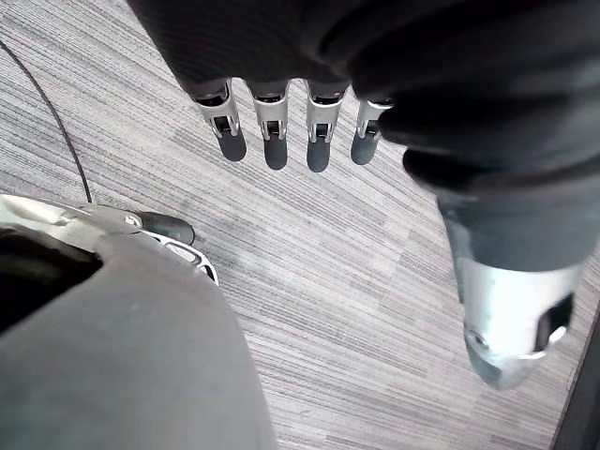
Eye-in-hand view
What's the spatial distance between the spot at [135, 329] and the spot at [379, 418]? [centimetres] Roughly is fine. Reply in plain English.
I'd say 80 centimetres.
Which is nearest the camera out of the spot at [379, 418] and the spot at [530, 231]? Reply in plain English.
The nearer one is the spot at [530, 231].
I wonder if the spot at [74, 113] is further away from the camera than the spot at [385, 418].
no
